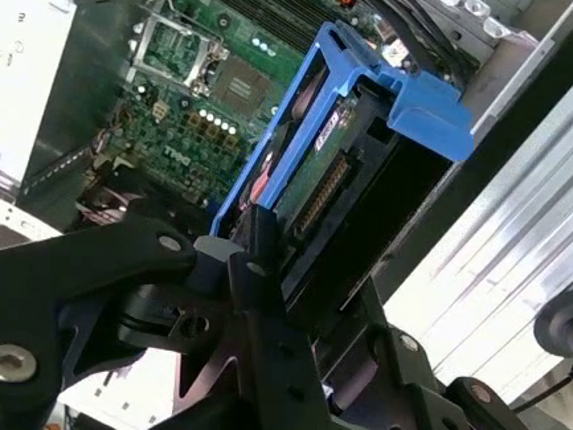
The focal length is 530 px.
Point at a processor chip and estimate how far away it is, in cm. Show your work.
Pixel: (242, 86)
Edge pixels: (219, 73), (261, 101)
Size in the image = √((261 - 219)² + (101 - 73)²) = 50 px
Real size ≈ 4.2 cm
Distance = focal length × real size / size in the image = 530 × 4.2 / 50 = 44.5 cm
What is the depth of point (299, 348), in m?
0.094
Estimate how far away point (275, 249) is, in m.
0.134
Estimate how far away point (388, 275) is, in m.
0.344
